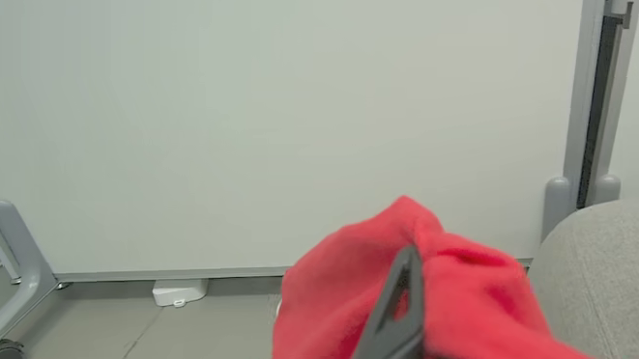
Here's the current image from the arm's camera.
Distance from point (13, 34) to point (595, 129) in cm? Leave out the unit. 86.1
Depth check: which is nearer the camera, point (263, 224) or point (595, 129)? point (595, 129)
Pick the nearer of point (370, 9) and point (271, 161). point (370, 9)
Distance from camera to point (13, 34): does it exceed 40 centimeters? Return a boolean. true
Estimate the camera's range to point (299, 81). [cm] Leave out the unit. 73.1
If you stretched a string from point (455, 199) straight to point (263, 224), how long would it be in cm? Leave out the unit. 33.5
